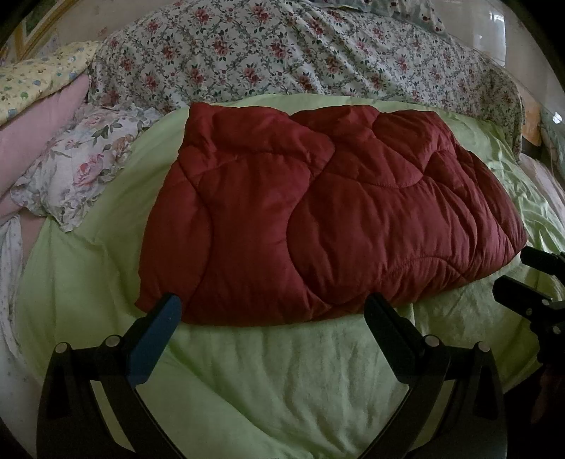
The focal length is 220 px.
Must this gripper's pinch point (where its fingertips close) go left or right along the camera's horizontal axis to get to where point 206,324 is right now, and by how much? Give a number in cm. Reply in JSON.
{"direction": "left", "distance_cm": 5.8}

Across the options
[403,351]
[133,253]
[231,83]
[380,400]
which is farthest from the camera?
[231,83]

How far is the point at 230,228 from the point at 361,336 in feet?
0.543

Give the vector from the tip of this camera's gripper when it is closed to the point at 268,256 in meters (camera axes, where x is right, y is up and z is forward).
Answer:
(-0.003, 0.017, 0.028)

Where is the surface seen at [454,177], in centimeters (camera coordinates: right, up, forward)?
(21.5, 6.4, 18.6)

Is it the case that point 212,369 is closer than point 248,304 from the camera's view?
No

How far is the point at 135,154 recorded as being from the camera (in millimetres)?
434

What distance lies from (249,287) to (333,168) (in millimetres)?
137

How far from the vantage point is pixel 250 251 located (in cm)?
16.1

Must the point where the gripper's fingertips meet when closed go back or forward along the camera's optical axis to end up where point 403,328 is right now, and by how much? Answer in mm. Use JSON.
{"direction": "back", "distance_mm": 59}

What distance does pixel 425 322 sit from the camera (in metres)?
0.186

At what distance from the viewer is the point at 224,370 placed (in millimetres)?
183

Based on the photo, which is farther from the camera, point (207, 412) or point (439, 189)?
point (439, 189)

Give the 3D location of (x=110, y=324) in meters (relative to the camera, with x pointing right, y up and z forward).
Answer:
(-0.200, -0.115, 0.197)

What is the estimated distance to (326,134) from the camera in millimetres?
252

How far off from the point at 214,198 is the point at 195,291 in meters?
0.083

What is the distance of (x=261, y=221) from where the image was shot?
0.563 feet

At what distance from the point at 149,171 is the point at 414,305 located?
508mm

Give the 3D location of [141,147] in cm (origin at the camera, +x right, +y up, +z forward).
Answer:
(-32.3, 20.8, 44.2)

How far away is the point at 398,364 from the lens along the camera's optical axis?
0.066 metres

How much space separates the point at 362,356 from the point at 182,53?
70.4 cm

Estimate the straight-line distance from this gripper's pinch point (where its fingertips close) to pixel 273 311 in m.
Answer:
0.037

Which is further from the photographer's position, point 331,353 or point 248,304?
point 331,353

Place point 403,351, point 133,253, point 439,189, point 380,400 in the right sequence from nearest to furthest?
point 403,351, point 380,400, point 439,189, point 133,253

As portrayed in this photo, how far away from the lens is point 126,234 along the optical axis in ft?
0.956

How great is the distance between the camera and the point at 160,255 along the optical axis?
0.172m

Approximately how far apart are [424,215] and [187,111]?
582 mm
